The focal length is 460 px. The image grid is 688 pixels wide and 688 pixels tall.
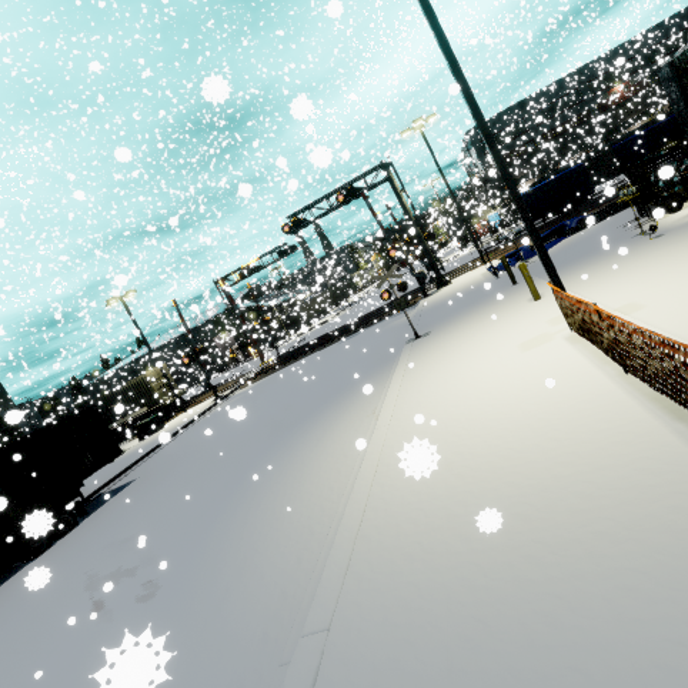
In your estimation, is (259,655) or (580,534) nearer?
(580,534)

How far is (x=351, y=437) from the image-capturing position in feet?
35.3

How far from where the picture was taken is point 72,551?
46.1 ft

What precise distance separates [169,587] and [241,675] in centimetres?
368

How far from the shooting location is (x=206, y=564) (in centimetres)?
832

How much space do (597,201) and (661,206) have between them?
51.0 ft

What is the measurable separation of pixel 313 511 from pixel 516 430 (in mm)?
3766

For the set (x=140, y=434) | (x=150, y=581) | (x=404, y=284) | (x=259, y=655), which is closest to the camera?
(x=259, y=655)

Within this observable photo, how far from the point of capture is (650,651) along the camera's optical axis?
9.39ft

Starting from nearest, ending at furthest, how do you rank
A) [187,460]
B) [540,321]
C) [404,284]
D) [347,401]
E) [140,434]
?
[540,321] → [347,401] → [404,284] → [187,460] → [140,434]

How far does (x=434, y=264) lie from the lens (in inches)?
1137

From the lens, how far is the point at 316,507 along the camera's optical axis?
26.8ft

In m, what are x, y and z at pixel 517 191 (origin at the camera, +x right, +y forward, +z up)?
(3.52, 8.87, 3.08)

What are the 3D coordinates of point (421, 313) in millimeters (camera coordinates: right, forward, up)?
(3932, 22504, 1565)

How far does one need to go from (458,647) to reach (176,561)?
7.06 metres

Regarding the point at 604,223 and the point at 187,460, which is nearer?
the point at 187,460

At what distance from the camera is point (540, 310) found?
1176 centimetres

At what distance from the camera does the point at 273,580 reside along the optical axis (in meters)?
6.63

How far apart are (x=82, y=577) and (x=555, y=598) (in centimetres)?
1138

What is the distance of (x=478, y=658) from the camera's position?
137 inches

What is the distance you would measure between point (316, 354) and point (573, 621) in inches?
1109

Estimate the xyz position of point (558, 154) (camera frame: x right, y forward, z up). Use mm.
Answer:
(30809, 62136, 27075)

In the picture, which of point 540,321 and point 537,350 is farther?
point 540,321
